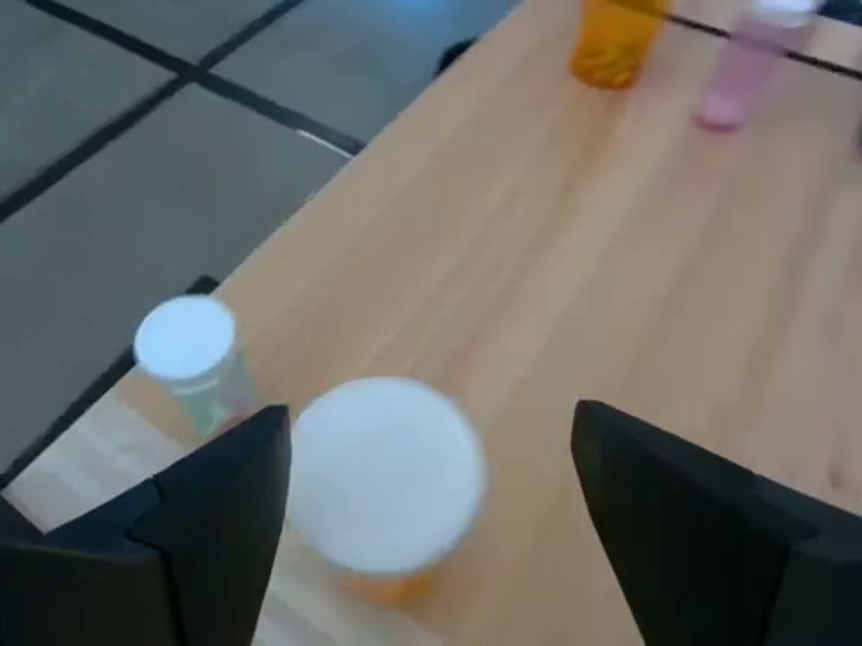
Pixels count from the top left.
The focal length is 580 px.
<question>To bring the white cap at 390,469 horizontally closer to the large orange bottle at 620,51, is moving it leftward in the image the wrong way?</question>
<answer>yes</answer>
<question>Should the camera swing right or left to carry the large orange bottle at 620,51 away from the centre of the view?</question>
<answer>left</answer>
<question>If something moved straight from the lens to each object at the same pace, which trip, to the large orange bottle at 620,51 or the white cap at 390,469, would be quicker?</question>
<answer>the white cap</answer>
